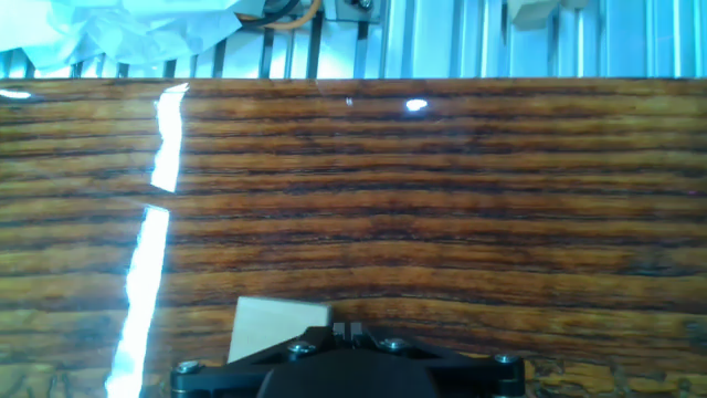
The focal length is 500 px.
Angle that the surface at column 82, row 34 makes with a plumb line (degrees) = 2
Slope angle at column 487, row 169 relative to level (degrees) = 0
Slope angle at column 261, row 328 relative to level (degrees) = 6
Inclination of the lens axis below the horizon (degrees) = 81
